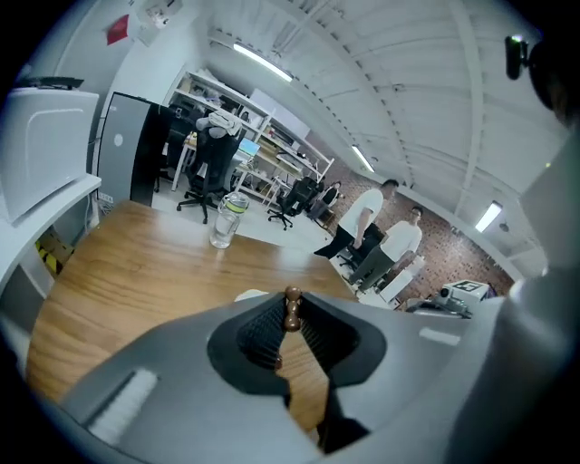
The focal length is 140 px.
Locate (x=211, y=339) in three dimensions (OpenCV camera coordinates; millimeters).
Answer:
(-36, 49, 47)

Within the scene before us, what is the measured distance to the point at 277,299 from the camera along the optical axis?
0.097 meters

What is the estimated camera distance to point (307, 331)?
9.4 centimetres

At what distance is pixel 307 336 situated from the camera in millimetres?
94

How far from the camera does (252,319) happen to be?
68mm

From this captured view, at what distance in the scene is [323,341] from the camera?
0.077 metres

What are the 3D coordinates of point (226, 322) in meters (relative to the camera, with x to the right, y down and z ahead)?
(-0.035, 0.048, 0.061)

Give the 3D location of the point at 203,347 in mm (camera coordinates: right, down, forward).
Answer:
(-38, 50, 42)

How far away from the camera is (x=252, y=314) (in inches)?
2.84

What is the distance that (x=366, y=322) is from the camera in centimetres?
6.0

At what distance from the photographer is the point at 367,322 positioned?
6.0 cm

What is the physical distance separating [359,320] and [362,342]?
17mm

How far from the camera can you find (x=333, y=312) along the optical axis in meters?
0.076
